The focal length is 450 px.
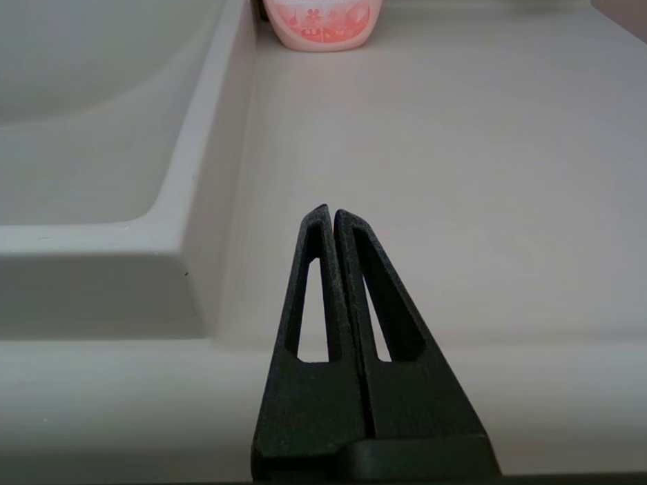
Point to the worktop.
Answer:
(480, 164)

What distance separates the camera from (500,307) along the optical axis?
218mm

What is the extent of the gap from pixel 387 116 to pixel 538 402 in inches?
8.63

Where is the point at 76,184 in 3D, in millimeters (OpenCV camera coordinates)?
(-193, -45, 339)

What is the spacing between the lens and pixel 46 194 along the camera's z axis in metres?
0.336

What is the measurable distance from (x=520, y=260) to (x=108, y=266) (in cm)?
20.0

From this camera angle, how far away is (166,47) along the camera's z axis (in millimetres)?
395

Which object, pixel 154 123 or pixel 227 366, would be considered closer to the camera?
pixel 227 366

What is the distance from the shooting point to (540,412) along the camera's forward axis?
7.03 inches

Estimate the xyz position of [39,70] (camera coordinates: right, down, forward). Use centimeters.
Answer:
(-26.4, -16.1, 40.0)

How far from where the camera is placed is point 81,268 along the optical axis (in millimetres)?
162

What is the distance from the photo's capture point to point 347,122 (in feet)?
1.064

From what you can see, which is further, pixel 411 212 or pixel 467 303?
pixel 411 212

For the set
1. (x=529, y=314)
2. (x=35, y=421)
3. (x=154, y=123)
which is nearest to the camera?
(x=35, y=421)

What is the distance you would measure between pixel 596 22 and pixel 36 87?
1.782ft

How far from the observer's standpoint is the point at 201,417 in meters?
0.171

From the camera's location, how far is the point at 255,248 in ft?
0.787
